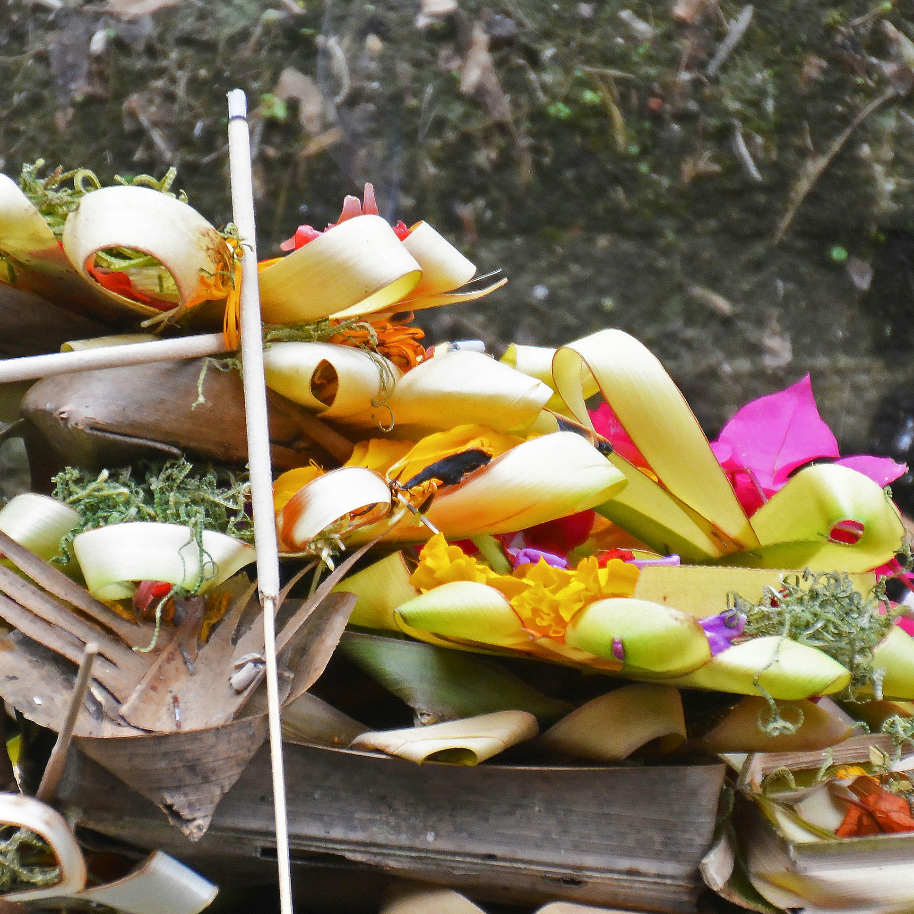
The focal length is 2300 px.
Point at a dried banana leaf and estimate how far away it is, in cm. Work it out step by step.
Position in the image: (446, 827)
Opposite edges: (61, 801), (708, 837)
Apparent size = sqrt((708 - 61)^2 + (837 - 801)^2) = 648 px
Actual size: about 14.2 cm
Depth = focal length * actual size / apparent size = 2300 * 14.2 / 648 = 50.4 cm
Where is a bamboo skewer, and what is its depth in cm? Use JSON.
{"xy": [261, 475], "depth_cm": 47.7}
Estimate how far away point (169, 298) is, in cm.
51.0
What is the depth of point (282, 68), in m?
0.672
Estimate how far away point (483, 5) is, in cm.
67.0
